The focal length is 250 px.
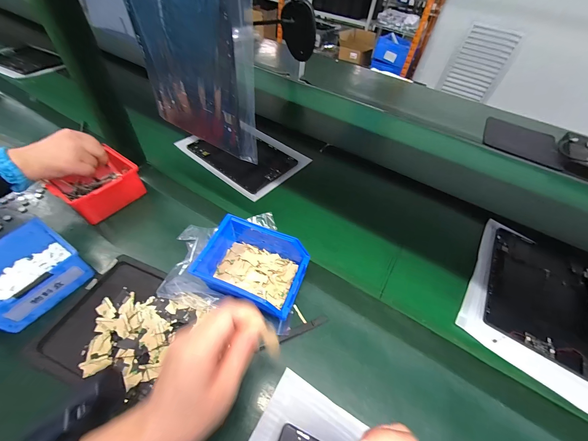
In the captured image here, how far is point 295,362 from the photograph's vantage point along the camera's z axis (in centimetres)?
33.6

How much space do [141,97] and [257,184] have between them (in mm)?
300

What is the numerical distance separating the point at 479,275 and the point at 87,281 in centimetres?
67.9

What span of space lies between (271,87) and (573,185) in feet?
3.438

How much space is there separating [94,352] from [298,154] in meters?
0.561

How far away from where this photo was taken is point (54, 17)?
344 millimetres

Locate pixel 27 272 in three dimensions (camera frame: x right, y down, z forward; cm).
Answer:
(-46.2, 9.0, 43.2)

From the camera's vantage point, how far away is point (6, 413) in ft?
0.963

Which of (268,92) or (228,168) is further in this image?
(268,92)

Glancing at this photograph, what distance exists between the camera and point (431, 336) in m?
0.377

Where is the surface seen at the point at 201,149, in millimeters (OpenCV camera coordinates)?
(-248, -190, 667)

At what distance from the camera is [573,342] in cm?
38.9

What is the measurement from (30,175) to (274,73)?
884mm

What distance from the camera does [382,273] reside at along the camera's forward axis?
44.4 cm

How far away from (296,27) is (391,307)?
94.9 cm

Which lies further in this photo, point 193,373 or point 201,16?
point 201,16

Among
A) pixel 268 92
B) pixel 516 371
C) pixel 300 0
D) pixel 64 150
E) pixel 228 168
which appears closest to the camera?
pixel 516 371

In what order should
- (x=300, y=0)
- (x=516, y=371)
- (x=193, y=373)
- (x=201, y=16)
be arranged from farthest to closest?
1. (x=300, y=0)
2. (x=516, y=371)
3. (x=201, y=16)
4. (x=193, y=373)

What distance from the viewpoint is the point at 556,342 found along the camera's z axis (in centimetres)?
38.7

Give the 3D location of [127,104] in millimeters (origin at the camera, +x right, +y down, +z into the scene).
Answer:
(-338, -235, 507)

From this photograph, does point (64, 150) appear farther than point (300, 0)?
No

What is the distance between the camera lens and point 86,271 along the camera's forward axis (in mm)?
402

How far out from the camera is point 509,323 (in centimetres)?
40.2
